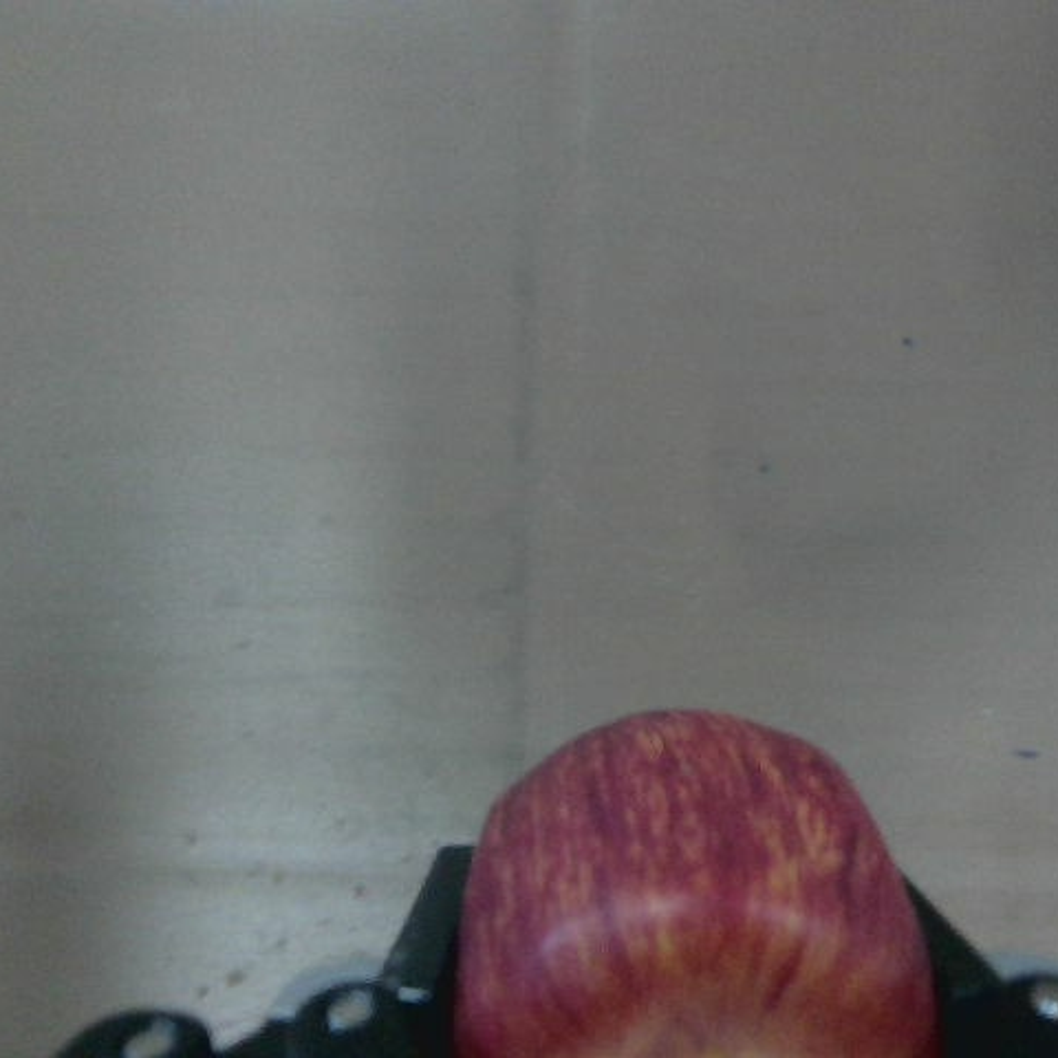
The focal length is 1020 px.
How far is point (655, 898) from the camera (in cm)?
11.7
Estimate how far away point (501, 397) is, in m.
0.260
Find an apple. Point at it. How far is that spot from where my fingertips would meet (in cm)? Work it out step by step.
Where the fingertips would meet: pixel (658, 900), depth: about 16.0 cm
Apple: pixel (688, 891), depth: about 11.7 cm
Ahead = object depth - fingertip depth = 11.7 - 16.0 = -4.3 cm
Right of the fingertips: about 0.0 cm
Down from the fingertips: about -1.6 cm
Distance = sqrt(ahead^2 + right^2 + down^2) = sqrt((-4.3)^2 + 0.0^2 + (-1.6)^2) = 4.6 cm
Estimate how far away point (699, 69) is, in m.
0.254
